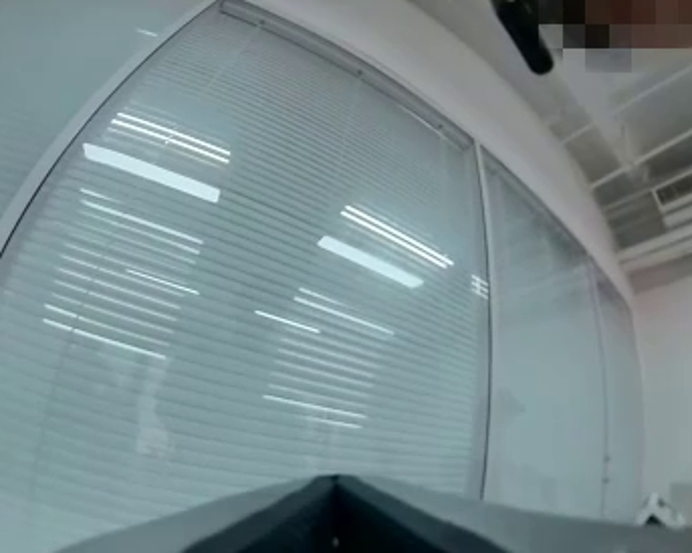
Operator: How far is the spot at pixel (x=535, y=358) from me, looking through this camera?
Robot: 114.7 cm.
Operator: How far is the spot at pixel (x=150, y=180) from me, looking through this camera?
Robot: 58.0 cm.
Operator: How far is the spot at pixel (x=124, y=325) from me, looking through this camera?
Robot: 45.4 cm.
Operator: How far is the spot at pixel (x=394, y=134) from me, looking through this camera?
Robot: 112.5 cm.
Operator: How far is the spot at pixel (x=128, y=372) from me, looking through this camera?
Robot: 42.9 cm.
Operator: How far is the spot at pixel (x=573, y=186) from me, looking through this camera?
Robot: 239.6 cm.
